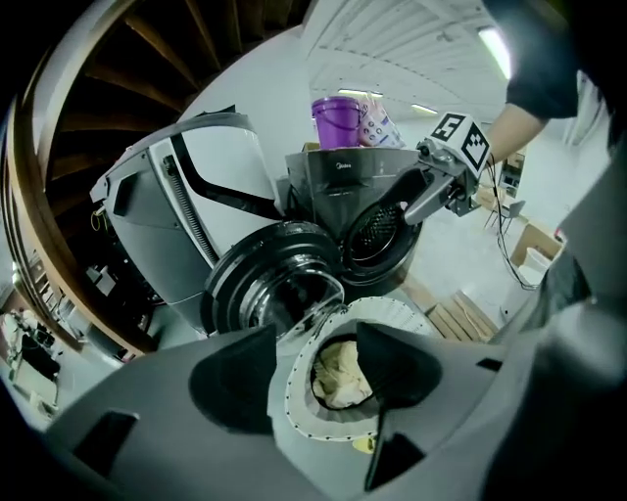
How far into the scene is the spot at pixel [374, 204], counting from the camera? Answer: 50.7 cm
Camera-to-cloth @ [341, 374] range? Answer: 52.1 cm
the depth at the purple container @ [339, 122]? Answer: 37.7 cm
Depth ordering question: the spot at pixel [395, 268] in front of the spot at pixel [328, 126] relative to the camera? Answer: no
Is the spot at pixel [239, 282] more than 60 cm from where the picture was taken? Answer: no
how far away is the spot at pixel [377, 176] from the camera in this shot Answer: 43.9 cm
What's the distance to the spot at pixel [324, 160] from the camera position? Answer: 38.5 cm
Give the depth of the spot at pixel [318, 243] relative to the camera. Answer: 40.4 cm
